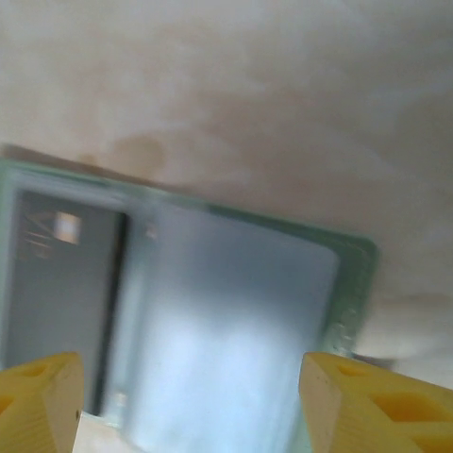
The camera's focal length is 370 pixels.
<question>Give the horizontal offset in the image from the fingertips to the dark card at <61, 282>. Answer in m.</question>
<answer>left: 0.052</answer>
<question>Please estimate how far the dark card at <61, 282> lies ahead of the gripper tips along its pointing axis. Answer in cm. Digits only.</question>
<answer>5.8</answer>
